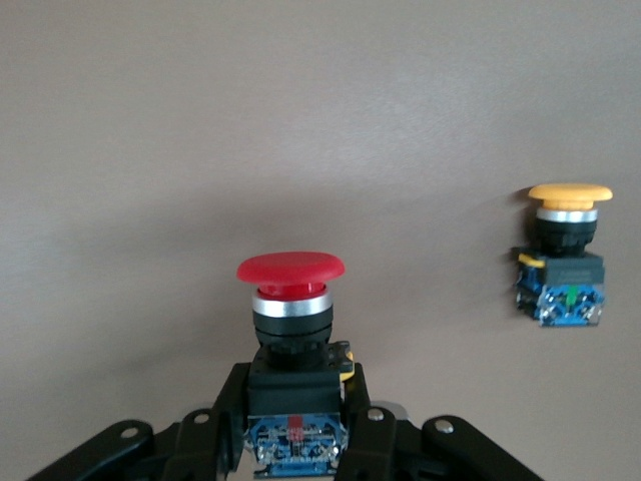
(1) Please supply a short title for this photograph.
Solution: Gripper and Two Push Buttons
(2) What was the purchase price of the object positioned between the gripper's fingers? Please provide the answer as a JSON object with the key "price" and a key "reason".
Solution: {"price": null, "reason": "The price cannot be determined from the photograph."}
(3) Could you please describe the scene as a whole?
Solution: Two push-button switches with mushroom-shaped caps, one red and one yellow-orange, are seen against a plain grey surface. The red one is between the black fingers of a gripper at the bottom of the view, while the other is off to the right. Both have a silver-coloured collar, a dark body and a transparent bluish lower section.
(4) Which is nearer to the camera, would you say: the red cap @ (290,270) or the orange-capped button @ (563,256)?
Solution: the red cap
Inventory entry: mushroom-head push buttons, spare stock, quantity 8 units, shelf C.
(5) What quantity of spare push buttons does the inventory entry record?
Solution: 8 units
